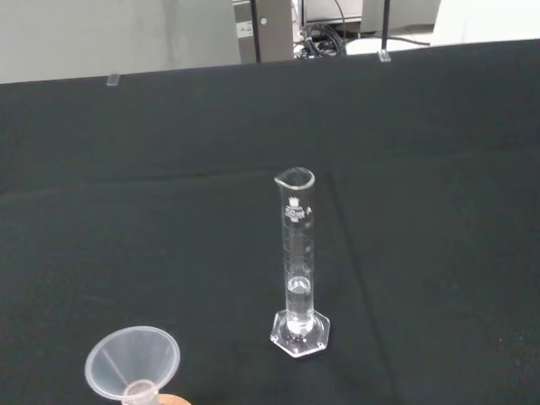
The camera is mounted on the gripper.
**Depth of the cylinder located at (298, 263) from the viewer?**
48.8cm

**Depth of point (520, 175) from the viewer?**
74.0cm

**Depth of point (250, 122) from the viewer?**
87.9cm

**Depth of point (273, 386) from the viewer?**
51.8cm

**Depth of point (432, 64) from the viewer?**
99.5cm

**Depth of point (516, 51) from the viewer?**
102.1cm

